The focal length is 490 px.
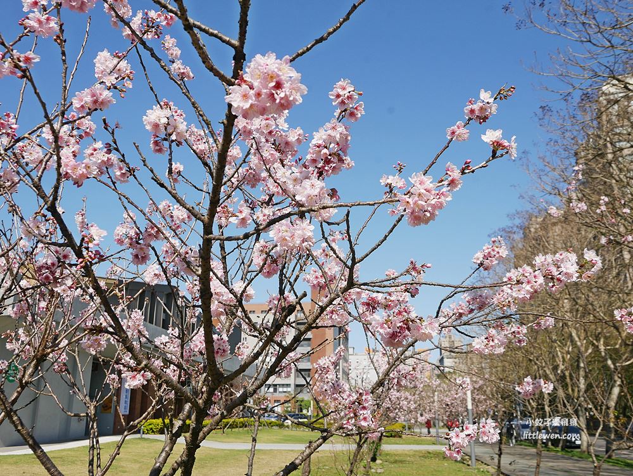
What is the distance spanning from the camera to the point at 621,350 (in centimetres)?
1340

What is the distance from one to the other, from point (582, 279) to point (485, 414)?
83.8ft

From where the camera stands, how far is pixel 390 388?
193 inches

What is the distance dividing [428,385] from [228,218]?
120 ft

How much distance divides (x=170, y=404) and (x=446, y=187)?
250 cm

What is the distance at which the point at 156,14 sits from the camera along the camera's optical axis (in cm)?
327

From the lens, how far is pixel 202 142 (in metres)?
3.81

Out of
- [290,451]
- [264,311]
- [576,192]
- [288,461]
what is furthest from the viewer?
[290,451]

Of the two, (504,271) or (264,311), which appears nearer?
(264,311)

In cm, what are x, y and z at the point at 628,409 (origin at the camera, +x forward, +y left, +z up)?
(2444, -1564, -861)

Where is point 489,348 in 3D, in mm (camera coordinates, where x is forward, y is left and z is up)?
(4551, -1617, -1029)

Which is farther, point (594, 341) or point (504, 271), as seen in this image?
point (504, 271)

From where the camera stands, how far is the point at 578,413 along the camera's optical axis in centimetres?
2144

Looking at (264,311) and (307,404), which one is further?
(307,404)

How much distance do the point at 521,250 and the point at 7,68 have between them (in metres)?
18.8

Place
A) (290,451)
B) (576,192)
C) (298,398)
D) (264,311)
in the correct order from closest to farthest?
(264,311) < (576,192) < (290,451) < (298,398)

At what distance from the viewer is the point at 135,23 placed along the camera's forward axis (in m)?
3.42

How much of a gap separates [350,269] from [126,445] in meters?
17.3

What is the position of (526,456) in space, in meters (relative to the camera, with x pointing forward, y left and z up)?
(21.28, -9.17, -9.51)

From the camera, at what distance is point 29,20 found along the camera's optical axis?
256 centimetres

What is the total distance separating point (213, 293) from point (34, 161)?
1373 millimetres

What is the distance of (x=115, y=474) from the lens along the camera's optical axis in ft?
38.8

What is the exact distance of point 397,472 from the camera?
49.3 feet
